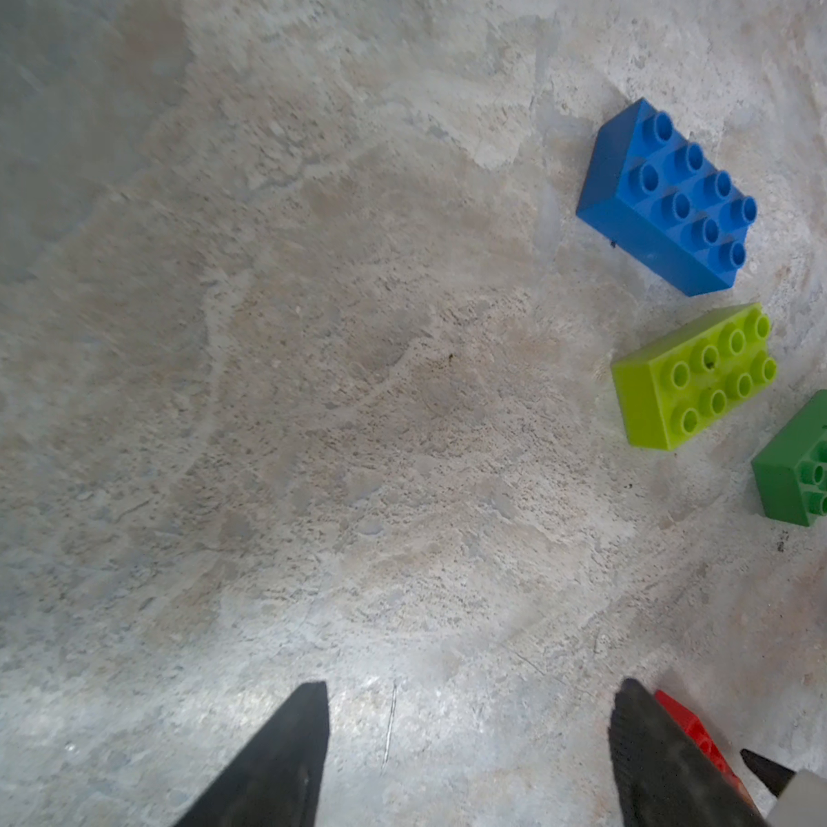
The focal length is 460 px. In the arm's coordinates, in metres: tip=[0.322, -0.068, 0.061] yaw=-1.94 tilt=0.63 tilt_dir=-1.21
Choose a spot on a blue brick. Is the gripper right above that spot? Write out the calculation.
Blue brick: pixel (666, 205)
Going straight down, the gripper lands at: (394, 605)
Offset right in the image ≈ 0.084 m
Offset up in the image ≈ 0.115 m
Image right, in the arm's axes = (cos(yaw), sin(yaw)) = (cos(-1.94), sin(-1.94)) = (-0.361, -0.933)
Image up, in the arm's axes = (-sin(yaw), cos(yaw)) = (0.933, -0.361)
Move = offset right × image right + offset up × image up = 0.084 × (-0.361, -0.933) + 0.115 × (0.933, -0.361) = (0.077, -0.120) m
New position = tip + move = (0.322, -0.068) + (0.077, -0.120) = (0.399, -0.188) m
Distance to move = √(0.077² + (-0.120)²) = 0.143 m
Lined up (within 0.02 m)? 0.143 ≥ 0.02, so no
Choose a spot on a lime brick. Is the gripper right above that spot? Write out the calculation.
Lime brick: pixel (698, 371)
Going straight down, the gripper lands at: (394, 605)
Offset right in the image ≈ 0.105 m
Offset up in the image ≈ 0.065 m
Image right, in the arm's axes = (cos(yaw), sin(yaw)) = (cos(-1.94), sin(-1.94)) = (-0.361, -0.933)
Image up, in the arm's axes = (-sin(yaw), cos(yaw)) = (0.933, -0.361)
Move = offset right × image right + offset up × image up = 0.105 × (-0.361, -0.933) + 0.065 × (0.933, -0.361) = (0.023, -0.121) m
New position = tip + move = (0.322, -0.068) + (0.023, -0.121) = (0.345, -0.189) m
Distance to move = √(0.023² + (-0.121)²) = 0.123 m
Lined up (within 0.02 m)? 0.123 ≥ 0.02, so no
